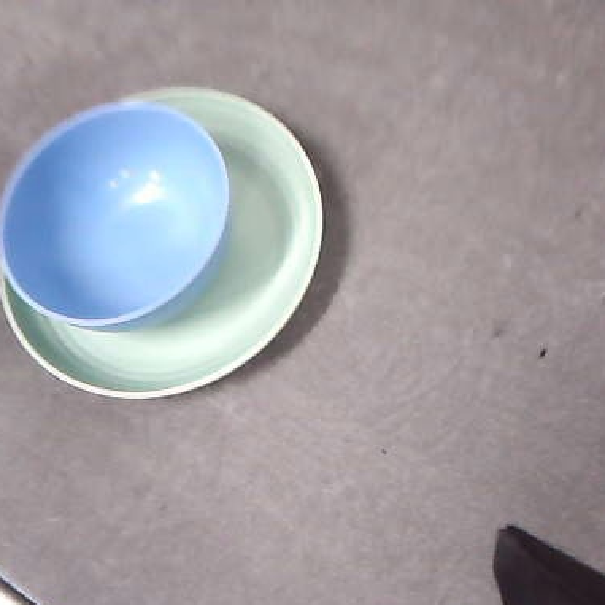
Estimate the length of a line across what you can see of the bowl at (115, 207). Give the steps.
Physical span ≈ 12.8 cm
Edges: (0, 204), (224, 225)
Span in pixels = √((224 - 0)² + (225 - 204)²) = 225 px
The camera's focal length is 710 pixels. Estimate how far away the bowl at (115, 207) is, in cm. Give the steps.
Distance from the camera = focal length · physical span / span in pixels = 710 · 12.8 / 225 = 40.4 cm
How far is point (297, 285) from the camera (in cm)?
40.0
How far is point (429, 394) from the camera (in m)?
0.376
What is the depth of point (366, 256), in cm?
40.8
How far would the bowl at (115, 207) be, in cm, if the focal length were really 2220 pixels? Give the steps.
Distance from the camera = focal length · physical span / span in pixels = 2220 · 12.8 / 225 = 126.3 cm
